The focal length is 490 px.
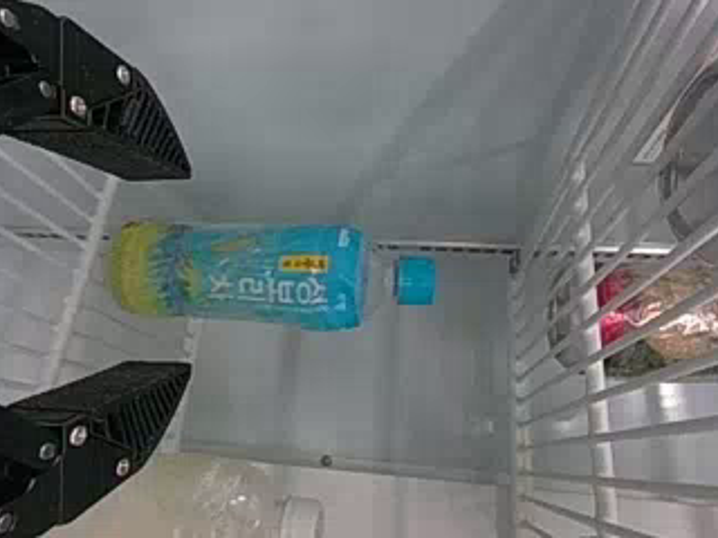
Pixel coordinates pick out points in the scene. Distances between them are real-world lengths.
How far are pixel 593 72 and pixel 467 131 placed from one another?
0.071 metres

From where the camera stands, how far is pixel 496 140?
0.286m

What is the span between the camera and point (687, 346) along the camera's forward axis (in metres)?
0.250

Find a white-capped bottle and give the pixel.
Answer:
[283,516]

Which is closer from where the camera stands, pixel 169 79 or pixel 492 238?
pixel 169 79

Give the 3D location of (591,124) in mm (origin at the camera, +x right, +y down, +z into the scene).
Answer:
(116, -72, 243)

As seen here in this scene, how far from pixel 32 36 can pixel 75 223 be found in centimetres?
38.3

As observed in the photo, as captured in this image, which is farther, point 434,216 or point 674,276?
point 434,216

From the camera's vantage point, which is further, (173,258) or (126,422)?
(173,258)

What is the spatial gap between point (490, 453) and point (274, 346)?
206 mm

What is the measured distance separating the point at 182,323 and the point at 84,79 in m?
0.330

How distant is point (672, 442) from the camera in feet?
1.274

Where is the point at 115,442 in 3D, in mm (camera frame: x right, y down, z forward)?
(-70, 50, 139)

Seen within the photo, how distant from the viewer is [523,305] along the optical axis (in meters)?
0.389

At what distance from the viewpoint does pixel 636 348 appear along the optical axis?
256mm

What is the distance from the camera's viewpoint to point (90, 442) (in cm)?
12.8

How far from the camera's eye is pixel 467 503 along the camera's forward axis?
0.375 metres

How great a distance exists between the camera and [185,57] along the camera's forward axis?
0.240 metres
